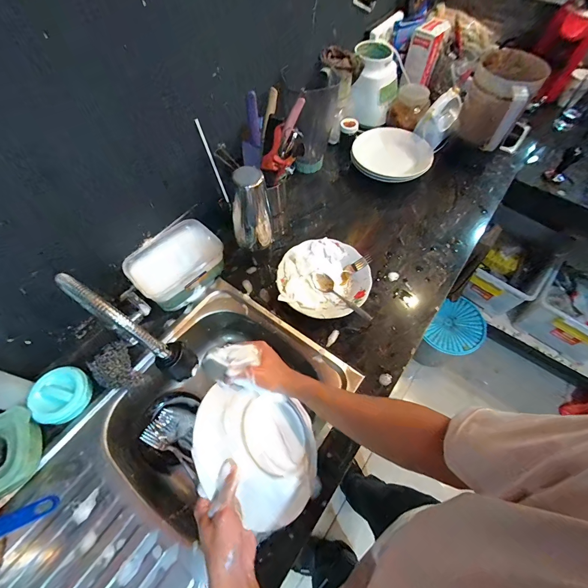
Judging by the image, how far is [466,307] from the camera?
1375 mm

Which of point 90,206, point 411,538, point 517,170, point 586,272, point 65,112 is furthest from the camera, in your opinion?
point 586,272

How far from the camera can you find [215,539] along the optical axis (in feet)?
1.127

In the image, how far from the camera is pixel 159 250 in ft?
2.300

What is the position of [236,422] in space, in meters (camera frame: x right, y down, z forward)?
(-0.082, 0.183, 0.436)

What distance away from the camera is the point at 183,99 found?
586 mm

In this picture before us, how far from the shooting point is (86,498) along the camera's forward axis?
516mm

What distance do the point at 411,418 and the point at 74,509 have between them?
1.847ft

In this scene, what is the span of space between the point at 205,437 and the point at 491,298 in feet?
4.465

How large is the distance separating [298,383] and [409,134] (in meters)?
0.805

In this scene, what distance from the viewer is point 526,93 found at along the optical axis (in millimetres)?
681

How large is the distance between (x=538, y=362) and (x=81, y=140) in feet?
6.000

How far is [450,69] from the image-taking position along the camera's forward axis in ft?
3.230

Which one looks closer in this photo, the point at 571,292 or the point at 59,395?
the point at 59,395

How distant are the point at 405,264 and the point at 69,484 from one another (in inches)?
31.82

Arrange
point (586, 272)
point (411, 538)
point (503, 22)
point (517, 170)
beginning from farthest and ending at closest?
point (586, 272), point (503, 22), point (517, 170), point (411, 538)

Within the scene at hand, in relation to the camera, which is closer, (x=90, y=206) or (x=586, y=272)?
(x=90, y=206)

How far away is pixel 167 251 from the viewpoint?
2.300 ft

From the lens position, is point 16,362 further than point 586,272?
No

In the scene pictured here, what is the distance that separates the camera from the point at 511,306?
1.305 meters

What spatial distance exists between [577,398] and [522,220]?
854 mm

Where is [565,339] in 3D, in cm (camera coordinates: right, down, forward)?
(111.8, 18.8, 125.9)

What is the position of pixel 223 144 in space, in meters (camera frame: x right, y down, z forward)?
(-0.158, -0.333, 0.680)
